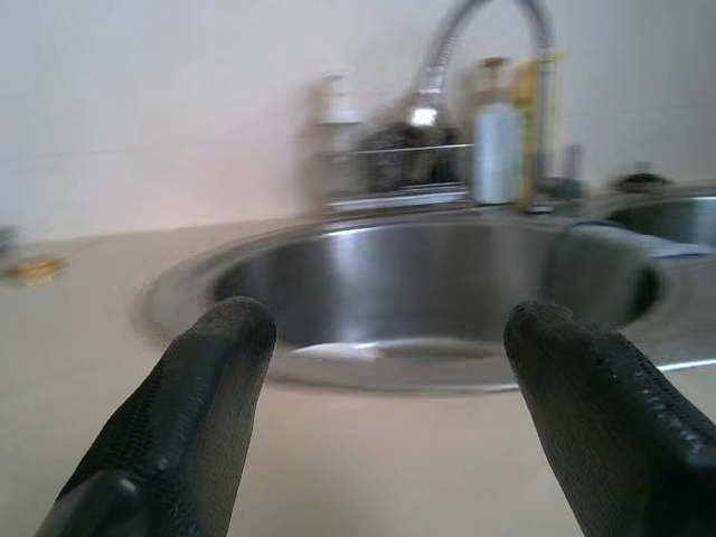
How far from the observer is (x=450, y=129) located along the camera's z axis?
0.625 meters

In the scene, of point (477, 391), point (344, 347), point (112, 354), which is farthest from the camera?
point (344, 347)

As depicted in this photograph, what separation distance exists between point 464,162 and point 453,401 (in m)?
0.490

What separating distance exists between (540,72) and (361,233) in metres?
0.303

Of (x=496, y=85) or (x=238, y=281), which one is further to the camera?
(x=496, y=85)

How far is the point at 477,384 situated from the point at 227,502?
0.136 meters

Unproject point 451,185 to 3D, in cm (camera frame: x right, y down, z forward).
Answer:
(12.1, -11.1, 61.1)

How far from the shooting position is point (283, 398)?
0.191 metres

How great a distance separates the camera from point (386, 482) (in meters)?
0.136

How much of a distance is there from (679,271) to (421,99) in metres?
0.253

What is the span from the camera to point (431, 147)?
0.587 m

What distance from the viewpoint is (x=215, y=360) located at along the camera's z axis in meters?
0.071

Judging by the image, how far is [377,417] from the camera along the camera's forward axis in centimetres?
17.3

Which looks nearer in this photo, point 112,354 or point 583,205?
point 112,354

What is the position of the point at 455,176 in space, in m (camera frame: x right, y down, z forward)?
(0.128, -0.124, 0.615)

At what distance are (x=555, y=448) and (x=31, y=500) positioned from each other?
6.11 inches

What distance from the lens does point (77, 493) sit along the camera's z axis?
0.056m

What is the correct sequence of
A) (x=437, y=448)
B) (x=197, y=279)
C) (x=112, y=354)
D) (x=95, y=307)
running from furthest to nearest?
(x=197, y=279) → (x=95, y=307) → (x=112, y=354) → (x=437, y=448)

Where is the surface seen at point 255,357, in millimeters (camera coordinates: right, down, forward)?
(-21, 18, 90)

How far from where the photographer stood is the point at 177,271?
1.364 ft

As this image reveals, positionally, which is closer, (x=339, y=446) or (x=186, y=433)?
(x=186, y=433)

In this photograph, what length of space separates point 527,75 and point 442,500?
0.631m

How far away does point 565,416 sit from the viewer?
0.254ft
